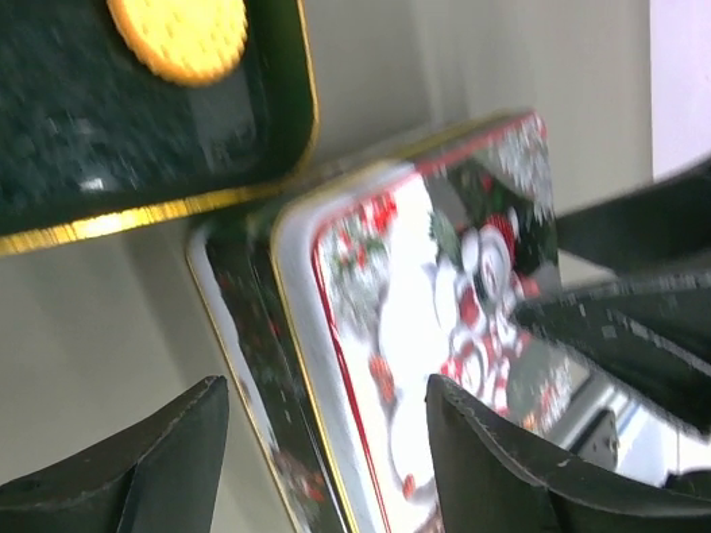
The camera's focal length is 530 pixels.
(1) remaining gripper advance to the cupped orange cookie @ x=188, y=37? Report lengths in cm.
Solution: 10.4 cm.
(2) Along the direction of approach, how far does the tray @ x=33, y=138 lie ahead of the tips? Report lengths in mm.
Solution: 63 mm.
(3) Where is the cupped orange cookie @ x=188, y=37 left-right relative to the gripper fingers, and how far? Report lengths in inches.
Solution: Left 1.9 in.
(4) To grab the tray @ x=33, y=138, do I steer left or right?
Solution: Left.
